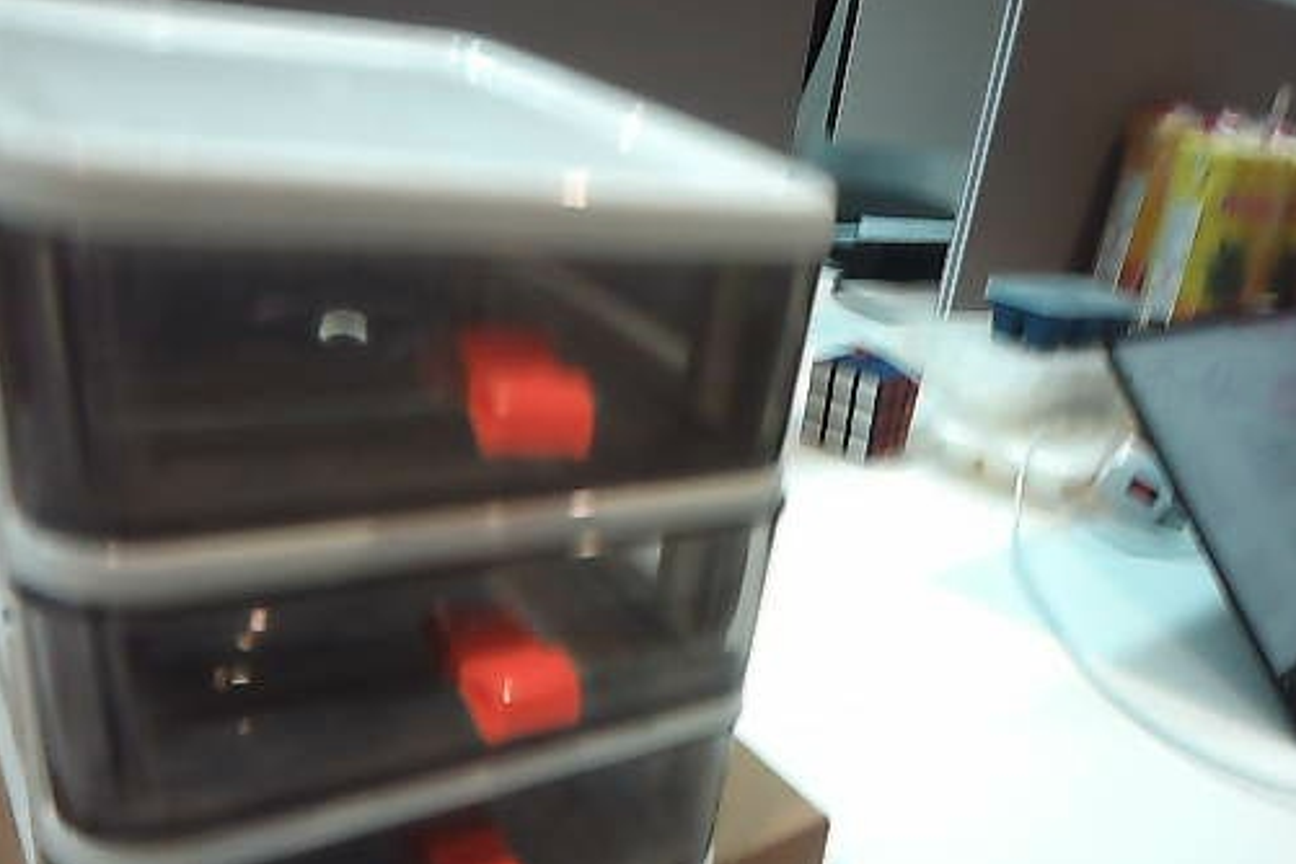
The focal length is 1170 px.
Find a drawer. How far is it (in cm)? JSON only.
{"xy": [221, 712], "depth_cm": 18.9}
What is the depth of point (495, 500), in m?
0.20
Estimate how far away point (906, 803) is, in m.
0.48
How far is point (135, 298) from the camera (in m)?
0.15
